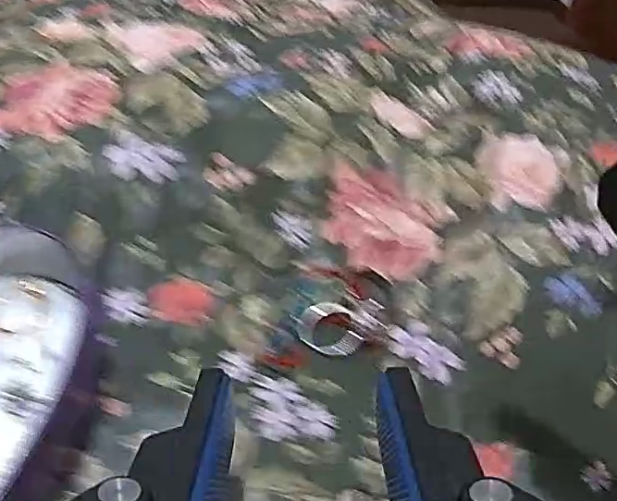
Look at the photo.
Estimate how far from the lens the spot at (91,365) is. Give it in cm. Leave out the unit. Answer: 16.3
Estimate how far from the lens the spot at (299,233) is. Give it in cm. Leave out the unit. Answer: 23.3
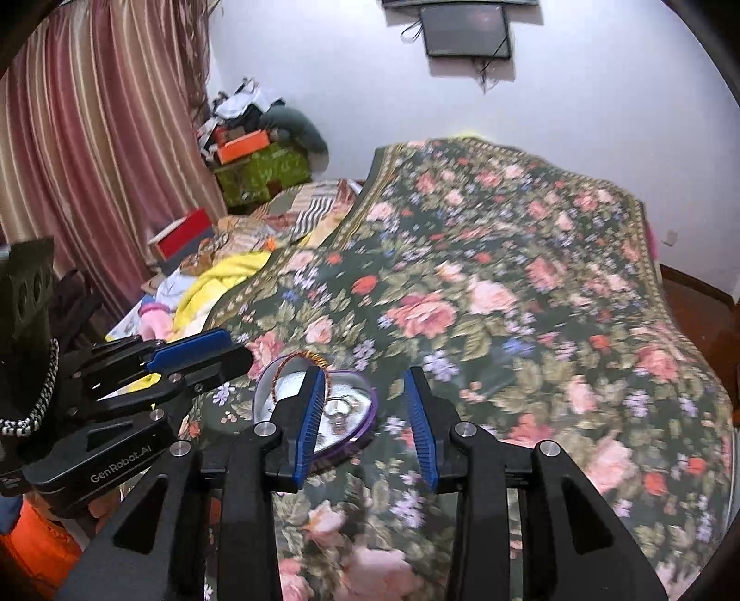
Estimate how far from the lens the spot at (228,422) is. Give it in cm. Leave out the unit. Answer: 22.9
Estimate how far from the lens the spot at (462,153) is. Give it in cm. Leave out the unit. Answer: 63.0
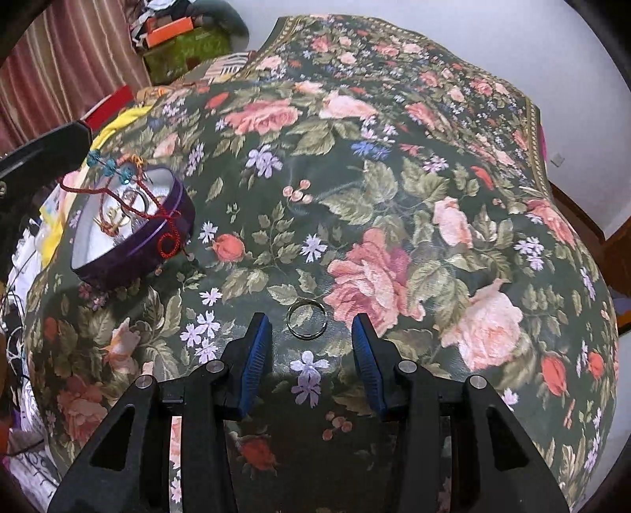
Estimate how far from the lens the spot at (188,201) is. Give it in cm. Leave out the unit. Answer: 15.1
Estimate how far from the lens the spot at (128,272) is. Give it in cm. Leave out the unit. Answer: 13.0
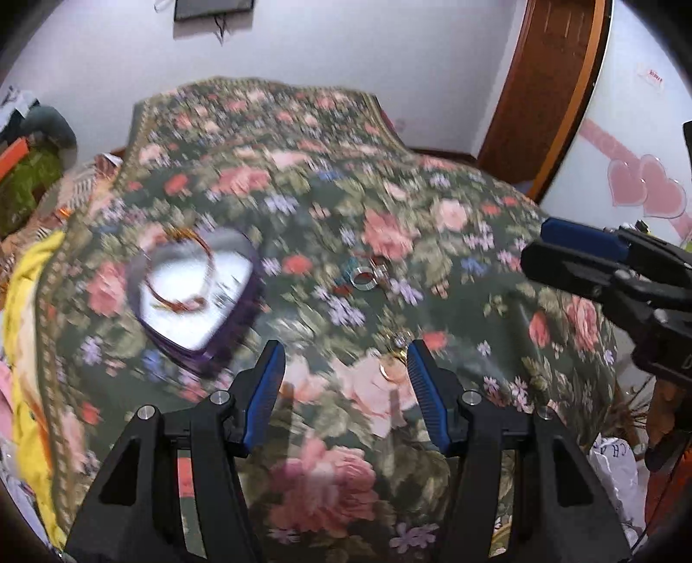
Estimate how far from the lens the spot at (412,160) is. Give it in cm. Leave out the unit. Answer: 36.0
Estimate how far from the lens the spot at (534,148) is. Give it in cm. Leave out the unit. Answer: 136.3
